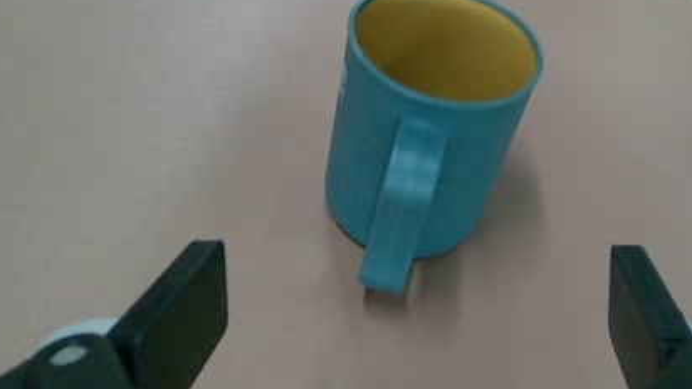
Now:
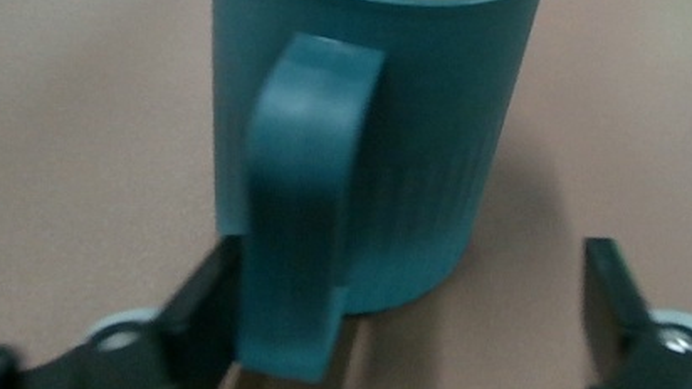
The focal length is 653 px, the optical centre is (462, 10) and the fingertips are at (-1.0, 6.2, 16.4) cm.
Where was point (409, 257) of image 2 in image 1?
[446, 228]
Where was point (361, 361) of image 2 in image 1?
[418, 283]
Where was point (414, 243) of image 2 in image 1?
[449, 221]
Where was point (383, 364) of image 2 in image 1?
[430, 286]
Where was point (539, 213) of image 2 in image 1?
[525, 198]
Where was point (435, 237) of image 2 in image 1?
[462, 217]
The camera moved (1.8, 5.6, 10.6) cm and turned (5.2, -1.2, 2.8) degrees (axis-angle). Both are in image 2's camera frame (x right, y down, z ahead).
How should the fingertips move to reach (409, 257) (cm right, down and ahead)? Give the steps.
Same point in image 1: (446, 228)
Lens distortion: small
With the camera's turn undone = (446, 228) rotated by (-5.2, 1.2, -2.8) degrees = (472, 296)
Parallax in x = 472 - 409 = 63 px
Pixels from centre = 472 - 462 = 10 px
Depth = (focal length × move right - pixels from centre × move ahead) / parallax = (653 × 1.8 - 10 × 10.6) / 63 = (1175.4 - 106) / 63 = 1069.4 / 63 = 17.0 cm
Right of the camera = (x - centre x) × depth / focal length = (409 - 462) × 17.0 / 653 = -1.4 cm
Down from the camera = (y - centre y) × depth / focal length = (257 - 10) × 17.0 / 653 = 6.4 cm
From the fingertips = (right, down, depth) - fingertips = (-1.4, 6.4, 17.0) - (-1.0, 6.2, 16.4) = (-0.4, 0.2, 0.6) cm
Between the fingers? maybe
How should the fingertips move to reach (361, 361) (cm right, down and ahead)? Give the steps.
Same point in image 1: (418, 283)
Lens distortion: small
With the camera's turn undone = (418, 283) rotated by (-5.2, 1.2, -2.8) degrees = (446, 357)
Parallax in x = 446 - 361 = 85 px
Pixels from centre = 446 - 462 = -16 px
Depth = (focal length × move right - pixels from centre × move ahead) / parallax = (653 × 1.8 - (-16) × 10.6) / 85 = (1175.4 - (-169.6)) / 85 = 1345 / 85 = 15.8 cm
Right of the camera = (x - centre x) × depth / focal length = (361 - 462) × 15.8 / 653 = -2.4 cm
Down from the camera = (y - centre y) × depth / focal length = (361 - 10) × 15.8 / 653 = 8.5 cm
From the fingertips = (right, down, depth) - fingertips = (-2.4, 8.5, 15.8) - (-1.0, 6.2, 16.4) = (-1.4, 2.3, -0.6) cm
Between the fingers? no
